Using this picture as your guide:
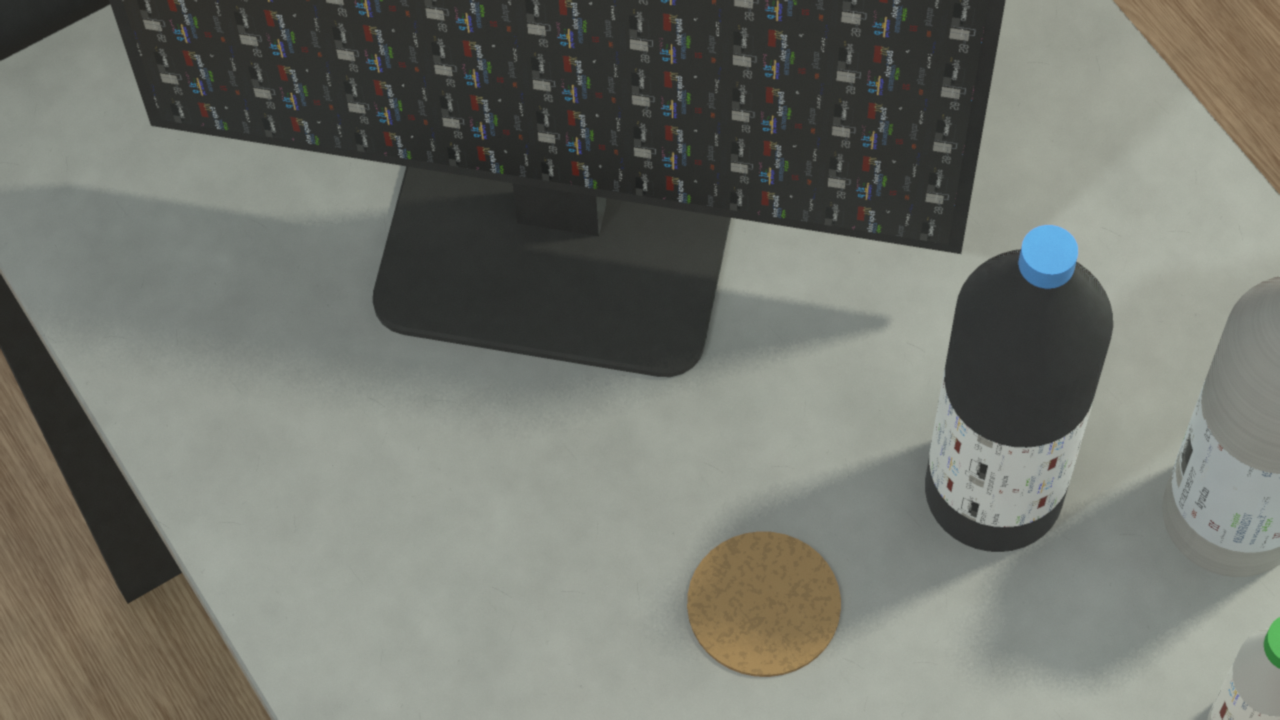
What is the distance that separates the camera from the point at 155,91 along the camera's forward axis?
176.6 cm

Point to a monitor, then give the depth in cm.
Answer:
(592,142), 171.8 cm

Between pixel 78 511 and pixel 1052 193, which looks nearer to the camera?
pixel 1052 193

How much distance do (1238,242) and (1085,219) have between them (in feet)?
0.33

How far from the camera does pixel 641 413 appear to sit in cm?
179.7

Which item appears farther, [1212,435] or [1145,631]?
[1145,631]

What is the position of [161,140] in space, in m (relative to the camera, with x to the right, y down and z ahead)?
(-0.323, -0.148, 1.895)

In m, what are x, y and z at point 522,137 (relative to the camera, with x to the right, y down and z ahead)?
(-0.072, -0.137, 1.729)

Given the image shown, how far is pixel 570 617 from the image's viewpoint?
68.32 inches

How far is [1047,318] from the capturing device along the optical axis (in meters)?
1.51

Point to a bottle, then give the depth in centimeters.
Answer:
(1017,392), 155.0 centimeters

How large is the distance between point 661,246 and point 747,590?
9.70 inches

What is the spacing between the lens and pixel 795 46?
1580mm

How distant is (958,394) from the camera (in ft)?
5.25

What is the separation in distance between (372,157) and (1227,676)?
621 mm

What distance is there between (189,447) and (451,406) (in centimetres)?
16.9

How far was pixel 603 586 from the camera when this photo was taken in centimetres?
174.4

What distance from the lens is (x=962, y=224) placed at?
1722 millimetres

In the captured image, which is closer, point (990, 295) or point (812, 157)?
point (990, 295)
